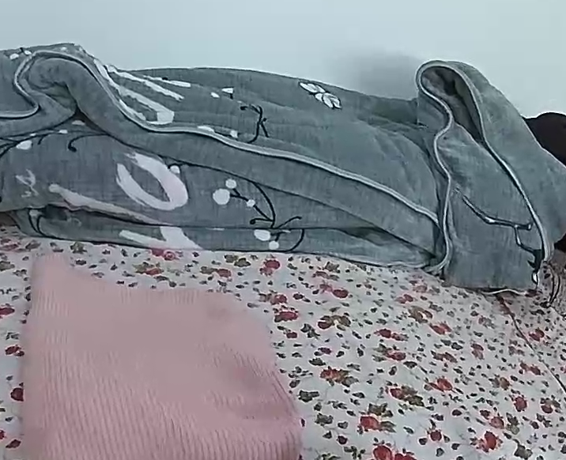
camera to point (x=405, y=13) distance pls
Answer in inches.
38.6
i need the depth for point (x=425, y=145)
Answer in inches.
31.4
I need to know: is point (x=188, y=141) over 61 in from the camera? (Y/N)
N.
